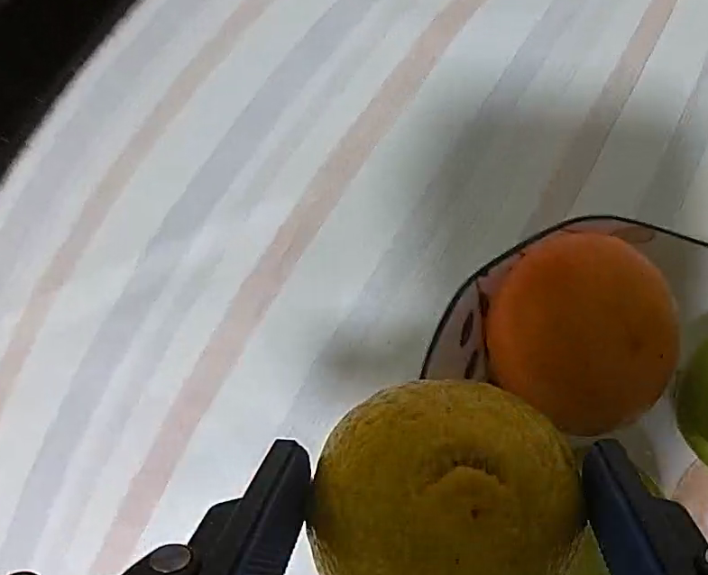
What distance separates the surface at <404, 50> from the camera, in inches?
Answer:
9.0 in
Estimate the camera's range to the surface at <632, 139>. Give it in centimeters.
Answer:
21.8 cm
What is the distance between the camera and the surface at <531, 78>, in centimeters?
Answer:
22.5 cm
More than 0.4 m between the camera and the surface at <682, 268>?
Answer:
no
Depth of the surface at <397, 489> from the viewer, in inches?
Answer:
3.7 in
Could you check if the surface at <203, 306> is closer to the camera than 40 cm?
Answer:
yes
